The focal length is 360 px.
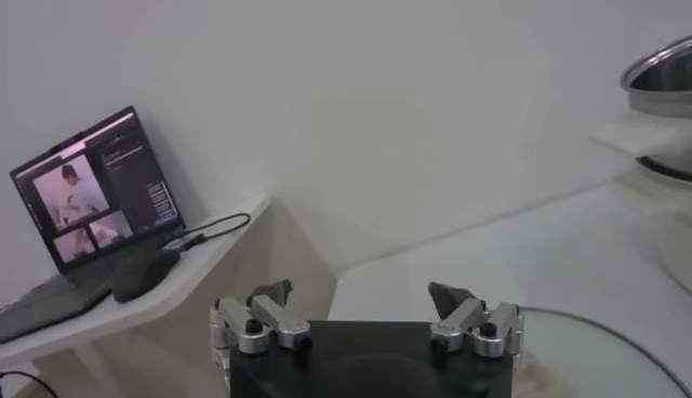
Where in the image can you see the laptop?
[93,204]

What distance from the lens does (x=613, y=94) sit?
56.1 cm

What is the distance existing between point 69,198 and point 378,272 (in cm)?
66.8

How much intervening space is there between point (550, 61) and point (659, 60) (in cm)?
20.8

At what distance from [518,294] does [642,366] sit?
0.153m

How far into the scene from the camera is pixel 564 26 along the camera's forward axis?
1.771 feet

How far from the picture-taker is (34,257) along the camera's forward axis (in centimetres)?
85.7

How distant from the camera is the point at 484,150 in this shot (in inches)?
24.40

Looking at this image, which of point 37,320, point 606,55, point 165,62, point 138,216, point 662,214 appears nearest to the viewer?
point 662,214

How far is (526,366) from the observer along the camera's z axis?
31.6cm

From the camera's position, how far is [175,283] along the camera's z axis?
1.377ft

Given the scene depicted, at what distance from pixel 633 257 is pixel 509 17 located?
38.6 cm

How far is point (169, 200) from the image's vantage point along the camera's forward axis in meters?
0.699

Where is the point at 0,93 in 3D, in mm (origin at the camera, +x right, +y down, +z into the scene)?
(-725, -224, 737)

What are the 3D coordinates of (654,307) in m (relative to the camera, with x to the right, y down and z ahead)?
(0.313, 0.109, 0.360)

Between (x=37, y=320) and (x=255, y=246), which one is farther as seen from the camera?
(x=255, y=246)

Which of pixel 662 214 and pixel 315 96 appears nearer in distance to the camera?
pixel 662 214

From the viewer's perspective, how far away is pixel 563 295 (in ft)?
1.395
